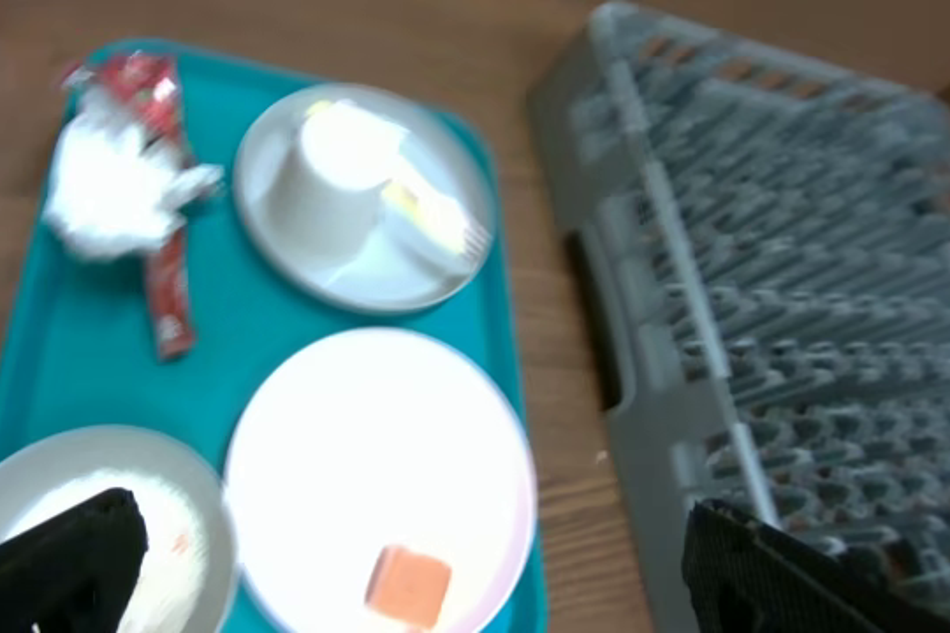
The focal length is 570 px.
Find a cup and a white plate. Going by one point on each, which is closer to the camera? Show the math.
Cup: at (336, 167), depth ≈ 31.8 cm
White plate: at (380, 456), depth ≈ 35.2 cm
Compare the depths: 31.8 < 35.2
Closer to the camera: cup
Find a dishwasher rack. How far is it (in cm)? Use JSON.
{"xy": [762, 194], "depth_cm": 57.5}
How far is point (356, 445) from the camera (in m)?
0.349
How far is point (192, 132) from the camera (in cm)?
39.4
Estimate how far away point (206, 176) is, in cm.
29.7
